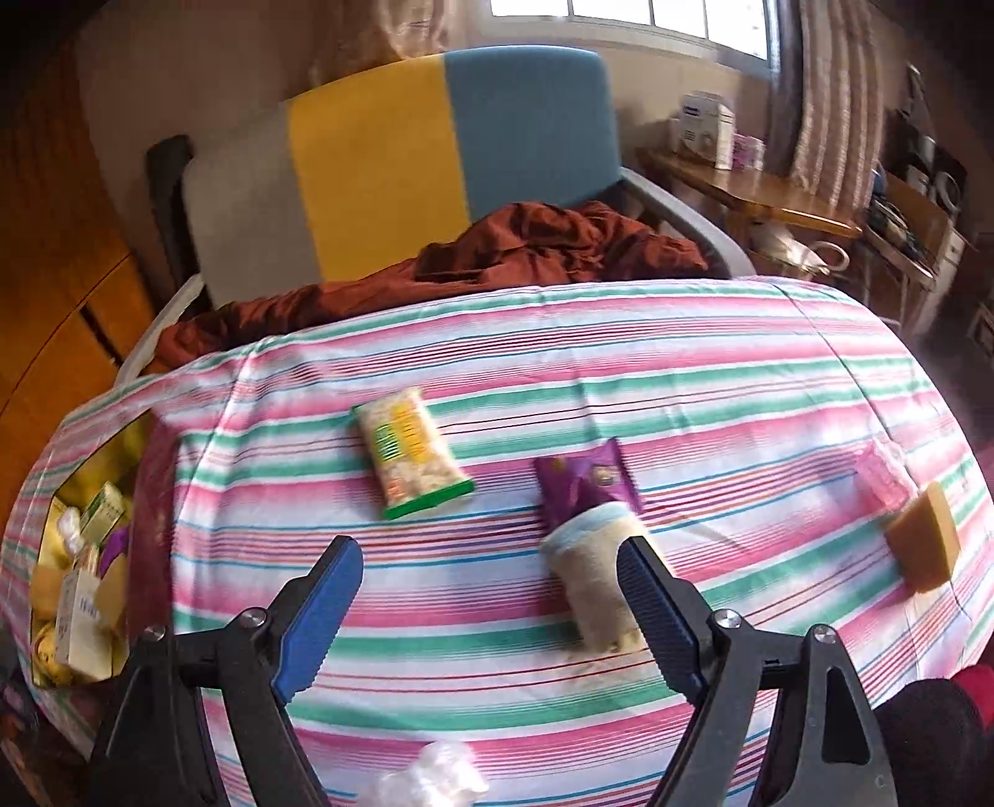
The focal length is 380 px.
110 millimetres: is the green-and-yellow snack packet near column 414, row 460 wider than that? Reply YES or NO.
NO

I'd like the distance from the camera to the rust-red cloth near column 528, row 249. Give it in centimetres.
51.3 centimetres

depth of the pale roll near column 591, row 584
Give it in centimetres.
17.1 centimetres

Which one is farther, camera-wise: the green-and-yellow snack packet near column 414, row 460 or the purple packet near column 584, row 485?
the green-and-yellow snack packet

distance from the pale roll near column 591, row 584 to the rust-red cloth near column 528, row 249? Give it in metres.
0.486 metres

